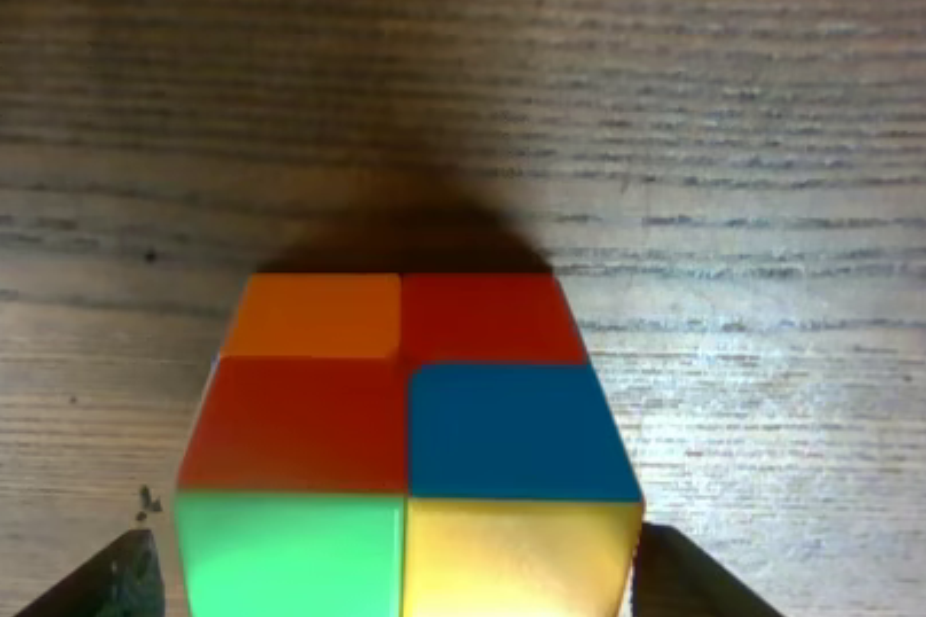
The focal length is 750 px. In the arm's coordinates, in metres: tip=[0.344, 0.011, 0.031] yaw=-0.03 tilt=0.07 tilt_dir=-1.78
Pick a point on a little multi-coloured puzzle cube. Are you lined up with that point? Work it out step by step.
Little multi-coloured puzzle cube: at (413, 505)
Where the gripper would land: (376, 570)
Gap right in the picture: about 0.003 m
Gap up in the picture: about 0.018 m
Picture right, in the arm's axes = (cos(yaw), sin(yaw)) = (cos(-0.03), sin(-0.03)) = (1.000, -0.030)
Picture up, in the arm's axes = (-sin(yaw), cos(yaw)) = (0.030, 1.000)
Move = gap right * picture right + gap up * picture up = 0.003 * (1.000, -0.030) + 0.018 * (0.030, 1.000) = (0.004, 0.018) m
Goal = tip + move = (0.344, 0.011) + (0.004, 0.018) = (0.348, 0.029) m
Length of the move = sqrt(0.004^2 + 0.018^2) = 0.018 m
Lined up (within 0.02 m)? 0.018 < 0.02, so yes
